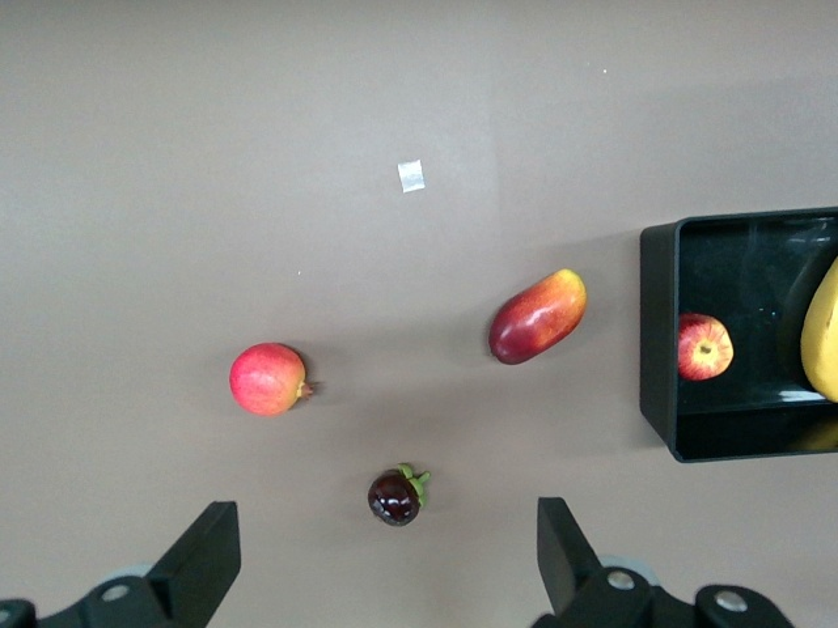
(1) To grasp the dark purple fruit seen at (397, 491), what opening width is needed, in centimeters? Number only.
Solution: 6.0
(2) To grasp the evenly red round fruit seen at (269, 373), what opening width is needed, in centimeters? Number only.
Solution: 7.7
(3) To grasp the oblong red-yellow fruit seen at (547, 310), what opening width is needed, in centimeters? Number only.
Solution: 6.2
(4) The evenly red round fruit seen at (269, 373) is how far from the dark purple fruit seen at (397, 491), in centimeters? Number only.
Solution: 19.0
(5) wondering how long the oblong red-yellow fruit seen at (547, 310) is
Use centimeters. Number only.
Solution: 11.4
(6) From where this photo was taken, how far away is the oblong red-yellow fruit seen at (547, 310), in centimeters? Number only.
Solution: 51.4
